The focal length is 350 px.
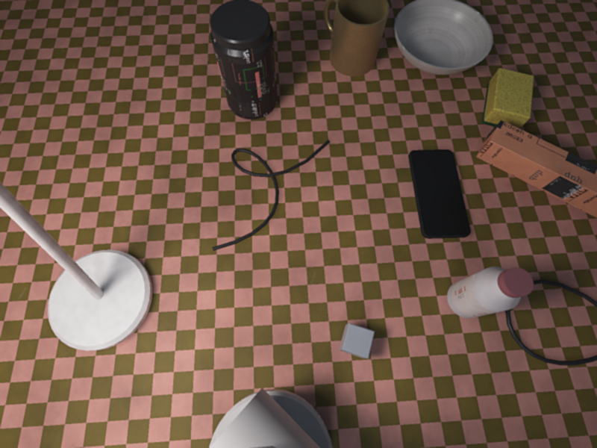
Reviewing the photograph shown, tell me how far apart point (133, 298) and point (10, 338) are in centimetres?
16.5

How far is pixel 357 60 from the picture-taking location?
0.575 metres

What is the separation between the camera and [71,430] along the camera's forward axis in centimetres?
41.1

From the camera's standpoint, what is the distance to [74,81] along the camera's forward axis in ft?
1.954

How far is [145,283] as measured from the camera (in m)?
0.457

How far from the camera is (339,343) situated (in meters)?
0.450

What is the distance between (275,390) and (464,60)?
61.1 cm

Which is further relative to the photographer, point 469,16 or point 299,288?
point 469,16

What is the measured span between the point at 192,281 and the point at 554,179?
0.536 metres

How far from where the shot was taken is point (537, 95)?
599 millimetres

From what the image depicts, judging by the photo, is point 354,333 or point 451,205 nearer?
point 354,333

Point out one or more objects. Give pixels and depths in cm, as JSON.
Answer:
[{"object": "jar", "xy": [245, 57], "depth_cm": 45.0}, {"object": "phone", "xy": [438, 194], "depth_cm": 51.9}, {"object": "sponge", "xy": [508, 98], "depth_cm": 54.8}, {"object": "bottle", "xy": [489, 291], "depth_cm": 38.2}]

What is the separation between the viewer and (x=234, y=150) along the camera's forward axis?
54.5cm

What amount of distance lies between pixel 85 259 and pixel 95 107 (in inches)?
10.58

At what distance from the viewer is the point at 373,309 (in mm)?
466

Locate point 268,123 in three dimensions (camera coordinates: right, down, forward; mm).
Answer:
(-49, -164, 571)

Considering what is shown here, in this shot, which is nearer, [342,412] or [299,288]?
[342,412]

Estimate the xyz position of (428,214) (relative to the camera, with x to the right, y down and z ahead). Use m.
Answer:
(0.190, -0.014, 0.507)
